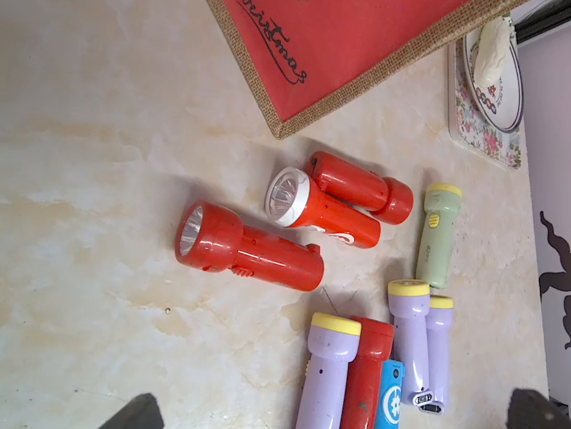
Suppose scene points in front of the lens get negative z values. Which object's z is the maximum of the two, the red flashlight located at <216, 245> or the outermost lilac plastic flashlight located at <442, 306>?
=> the red flashlight
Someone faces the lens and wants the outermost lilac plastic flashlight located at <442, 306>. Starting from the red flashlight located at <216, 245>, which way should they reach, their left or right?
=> left
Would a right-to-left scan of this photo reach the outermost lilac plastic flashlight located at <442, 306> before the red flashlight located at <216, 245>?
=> yes
